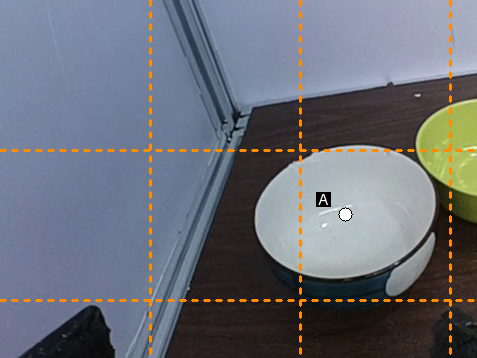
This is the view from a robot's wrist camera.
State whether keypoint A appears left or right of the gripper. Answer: Confirmed: right.
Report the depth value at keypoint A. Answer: That's 27.1 cm.
